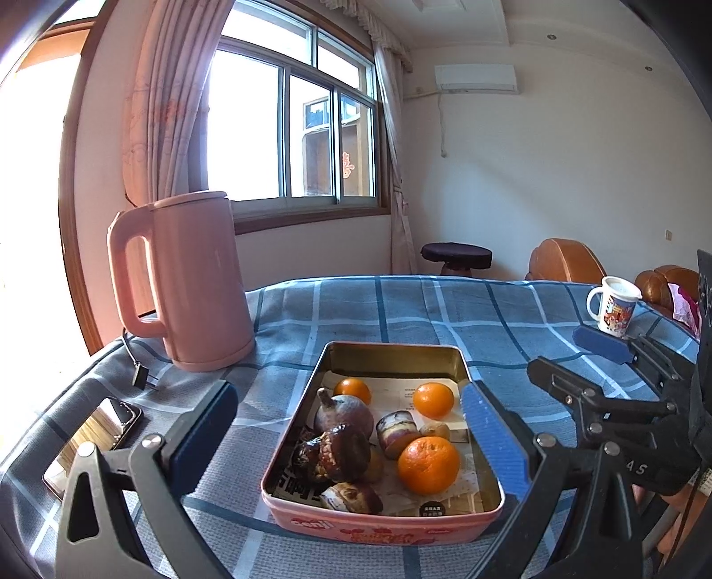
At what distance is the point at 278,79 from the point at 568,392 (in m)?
1.785

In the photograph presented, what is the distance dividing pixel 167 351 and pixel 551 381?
414 millimetres

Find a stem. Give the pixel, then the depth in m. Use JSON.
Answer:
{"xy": [325, 399], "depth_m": 0.203}

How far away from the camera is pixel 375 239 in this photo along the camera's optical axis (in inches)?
88.21

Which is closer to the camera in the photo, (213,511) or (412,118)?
(213,511)

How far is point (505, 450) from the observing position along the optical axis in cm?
6.7

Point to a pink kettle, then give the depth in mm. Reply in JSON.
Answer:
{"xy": [187, 285], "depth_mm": 293}

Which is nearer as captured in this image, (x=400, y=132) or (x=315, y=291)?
(x=315, y=291)

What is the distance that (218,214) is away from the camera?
30.1 cm

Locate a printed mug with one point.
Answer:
[616, 309]

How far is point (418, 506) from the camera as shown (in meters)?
0.153

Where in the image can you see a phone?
(90, 435)

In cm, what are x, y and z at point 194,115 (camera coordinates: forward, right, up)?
(69.8, -56.4, 69.3)

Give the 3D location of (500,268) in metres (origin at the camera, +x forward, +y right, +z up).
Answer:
(2.264, 1.435, 0.339)

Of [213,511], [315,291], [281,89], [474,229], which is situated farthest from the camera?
[474,229]

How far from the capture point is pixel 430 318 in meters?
0.414

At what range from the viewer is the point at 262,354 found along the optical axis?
0.363 m

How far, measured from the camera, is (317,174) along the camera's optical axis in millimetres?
1669

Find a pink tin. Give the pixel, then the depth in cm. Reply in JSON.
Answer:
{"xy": [378, 527], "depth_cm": 11.5}

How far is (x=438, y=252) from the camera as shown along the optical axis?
203.5cm

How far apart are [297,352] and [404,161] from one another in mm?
2400

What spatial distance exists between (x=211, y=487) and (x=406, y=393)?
0.707 ft
